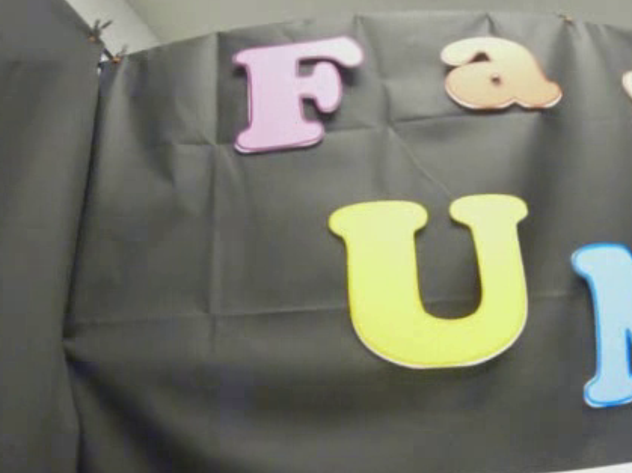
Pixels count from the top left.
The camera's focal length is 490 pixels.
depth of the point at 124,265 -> About 85.1 cm.
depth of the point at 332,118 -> About 97.9 cm.
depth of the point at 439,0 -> About 223.9 cm.
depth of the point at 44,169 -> About 83.2 cm.
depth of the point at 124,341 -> About 78.2 cm.
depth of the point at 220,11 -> About 240.2 cm.
